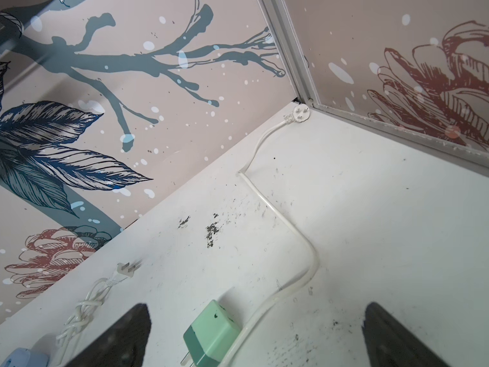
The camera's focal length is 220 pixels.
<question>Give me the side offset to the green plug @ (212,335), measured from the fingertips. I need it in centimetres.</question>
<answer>4.1 left</answer>
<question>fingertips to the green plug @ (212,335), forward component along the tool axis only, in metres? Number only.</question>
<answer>0.065</answer>
